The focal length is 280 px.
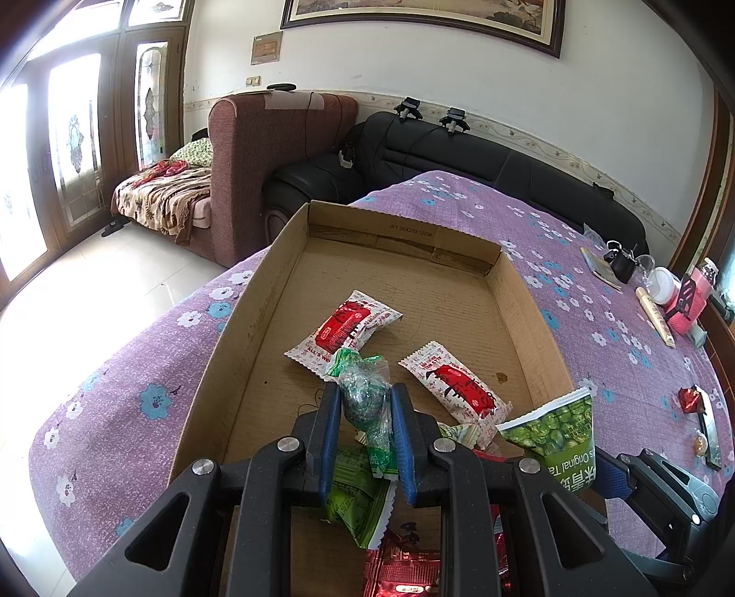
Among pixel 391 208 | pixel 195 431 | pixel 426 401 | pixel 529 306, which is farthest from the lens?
pixel 391 208

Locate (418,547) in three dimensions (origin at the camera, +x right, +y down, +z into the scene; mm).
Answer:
(26, 108, 98)

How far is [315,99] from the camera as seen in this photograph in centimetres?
111.2

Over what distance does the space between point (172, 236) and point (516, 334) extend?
1802 mm

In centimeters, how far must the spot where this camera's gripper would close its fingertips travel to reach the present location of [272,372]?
5.9

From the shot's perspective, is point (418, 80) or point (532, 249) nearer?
point (532, 249)

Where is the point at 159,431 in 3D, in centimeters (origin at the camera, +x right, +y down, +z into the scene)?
(-11.1, 6.3, 11.5)

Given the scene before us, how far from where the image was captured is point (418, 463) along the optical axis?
72 mm

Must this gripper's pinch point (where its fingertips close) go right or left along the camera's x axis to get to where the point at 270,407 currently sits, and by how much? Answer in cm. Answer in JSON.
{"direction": "left", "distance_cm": 5.0}

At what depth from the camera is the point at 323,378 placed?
146mm

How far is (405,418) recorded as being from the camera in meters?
0.092

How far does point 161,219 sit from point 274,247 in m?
1.692

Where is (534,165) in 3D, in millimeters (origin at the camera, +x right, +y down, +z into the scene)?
(891, -788, 1115)

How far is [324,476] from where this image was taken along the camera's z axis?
0.230ft

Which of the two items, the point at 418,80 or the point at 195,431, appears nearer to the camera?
the point at 195,431

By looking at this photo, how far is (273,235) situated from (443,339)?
51.17 inches

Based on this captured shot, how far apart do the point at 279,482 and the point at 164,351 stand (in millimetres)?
140

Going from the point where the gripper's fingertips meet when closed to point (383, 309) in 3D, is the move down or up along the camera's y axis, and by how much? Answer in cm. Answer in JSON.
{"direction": "up", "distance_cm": 4.0}

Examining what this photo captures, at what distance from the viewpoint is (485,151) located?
3.833 feet

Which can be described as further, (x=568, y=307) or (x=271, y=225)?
(x=271, y=225)

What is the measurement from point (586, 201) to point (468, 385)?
5.146 feet

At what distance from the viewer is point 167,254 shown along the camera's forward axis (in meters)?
1.458

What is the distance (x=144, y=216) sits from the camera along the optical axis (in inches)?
54.56

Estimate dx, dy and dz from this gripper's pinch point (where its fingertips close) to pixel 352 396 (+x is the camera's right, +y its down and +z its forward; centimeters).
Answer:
(-0.4, -0.2, -1.8)

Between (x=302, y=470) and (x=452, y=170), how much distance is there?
150.2 centimetres

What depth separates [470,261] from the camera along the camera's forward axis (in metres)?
0.272

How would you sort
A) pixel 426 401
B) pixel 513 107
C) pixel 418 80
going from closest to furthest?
pixel 426 401 < pixel 513 107 < pixel 418 80
